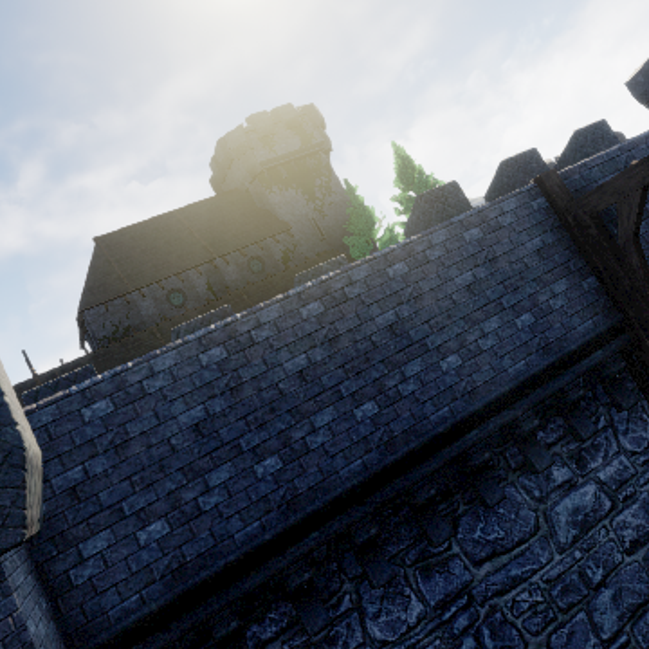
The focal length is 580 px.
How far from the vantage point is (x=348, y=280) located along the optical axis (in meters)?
8.11

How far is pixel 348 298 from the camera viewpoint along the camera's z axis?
8.03m

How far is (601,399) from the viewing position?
9769mm

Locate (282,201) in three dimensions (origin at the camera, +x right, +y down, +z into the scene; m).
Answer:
(-3.19, -8.91, 40.97)

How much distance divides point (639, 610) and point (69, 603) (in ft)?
25.6

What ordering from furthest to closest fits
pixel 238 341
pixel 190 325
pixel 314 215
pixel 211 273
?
pixel 314 215 → pixel 211 273 → pixel 190 325 → pixel 238 341

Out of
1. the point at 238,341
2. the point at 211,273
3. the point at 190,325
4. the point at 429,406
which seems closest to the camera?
the point at 238,341

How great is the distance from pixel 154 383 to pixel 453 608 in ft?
16.0

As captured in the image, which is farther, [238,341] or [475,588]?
[475,588]

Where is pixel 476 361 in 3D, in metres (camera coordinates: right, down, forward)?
(2.10, 0.51, 8.50)

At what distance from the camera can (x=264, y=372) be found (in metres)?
7.29

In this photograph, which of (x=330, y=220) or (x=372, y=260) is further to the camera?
(x=330, y=220)

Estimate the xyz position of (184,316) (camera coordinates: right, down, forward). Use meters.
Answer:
(-8.61, -0.53, 34.36)

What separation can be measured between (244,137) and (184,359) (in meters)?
36.0

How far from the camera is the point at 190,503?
6541 mm

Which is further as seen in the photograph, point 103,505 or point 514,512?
point 514,512

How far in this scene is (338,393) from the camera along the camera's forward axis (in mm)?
7584

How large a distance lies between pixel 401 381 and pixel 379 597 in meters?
2.75

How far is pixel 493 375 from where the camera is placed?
8535 millimetres

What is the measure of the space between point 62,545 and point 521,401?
6376 millimetres

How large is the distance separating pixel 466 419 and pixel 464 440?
30cm

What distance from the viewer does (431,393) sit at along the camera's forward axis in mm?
8093

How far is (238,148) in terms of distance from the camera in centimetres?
4028
